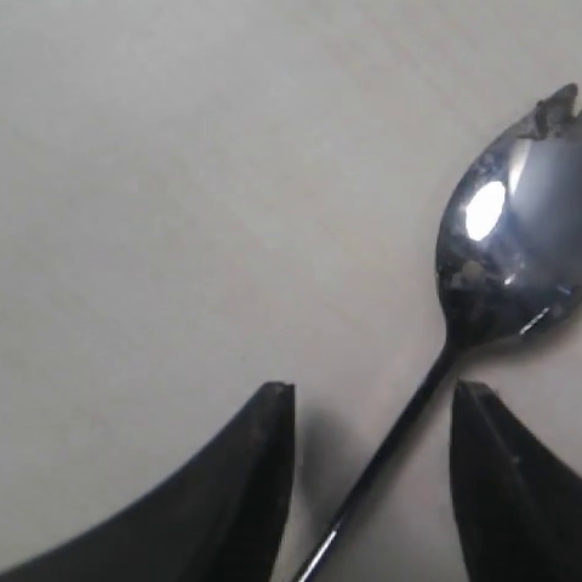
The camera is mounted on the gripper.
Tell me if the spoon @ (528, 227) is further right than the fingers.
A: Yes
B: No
A: Yes

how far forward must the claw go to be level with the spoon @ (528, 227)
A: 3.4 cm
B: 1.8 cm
B: 1.8 cm

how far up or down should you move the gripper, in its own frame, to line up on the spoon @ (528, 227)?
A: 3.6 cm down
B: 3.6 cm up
B: 3.6 cm up

